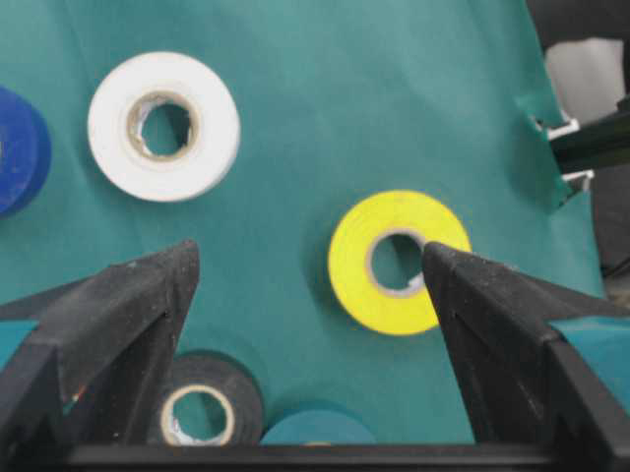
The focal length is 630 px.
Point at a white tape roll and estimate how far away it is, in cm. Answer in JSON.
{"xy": [164, 127], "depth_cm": 34.1}
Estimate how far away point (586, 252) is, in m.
0.34
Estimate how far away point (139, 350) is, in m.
0.14
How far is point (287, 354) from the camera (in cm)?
34.2
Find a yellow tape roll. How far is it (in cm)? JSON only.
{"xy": [394, 264], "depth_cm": 34.3}
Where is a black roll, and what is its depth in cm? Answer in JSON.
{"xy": [202, 411], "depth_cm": 33.8}
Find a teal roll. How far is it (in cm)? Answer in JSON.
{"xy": [317, 429], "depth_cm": 32.1}
